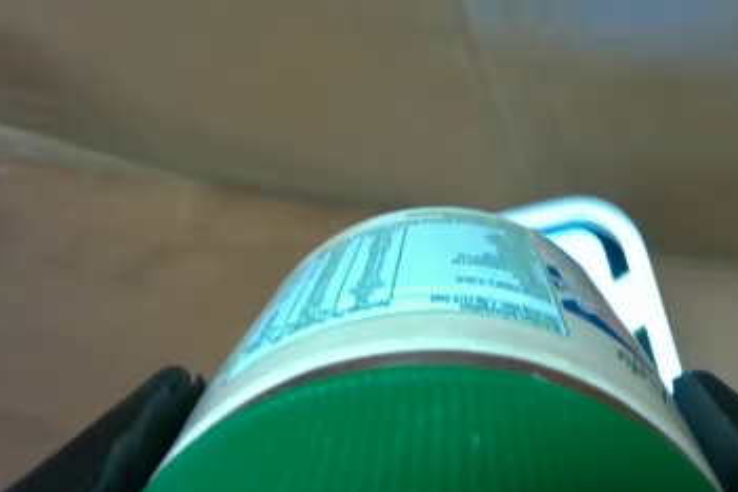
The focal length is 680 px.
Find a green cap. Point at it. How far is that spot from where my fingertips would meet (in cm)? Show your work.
Where the fingertips would meet: pixel (454, 407), depth ~ 9.5 cm
Green cap: pixel (408, 451), depth ~ 5.9 cm
Ahead = object depth - fingertip depth = 5.9 - 9.5 = -3.6 cm
Right of the fingertips ~ -0.4 cm
Down from the fingertips ~ -0.9 cm
Straight-line distance = sqrt(ahead**2 + right**2 + down**2) = sqrt((-3.6)**2 + (-0.4)**2 + (-0.9)**2) = 3.7 cm
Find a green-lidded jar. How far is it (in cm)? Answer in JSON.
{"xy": [436, 402], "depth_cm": 6.3}
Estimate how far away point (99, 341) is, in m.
0.391
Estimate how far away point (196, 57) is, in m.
0.358
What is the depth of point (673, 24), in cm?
22.6
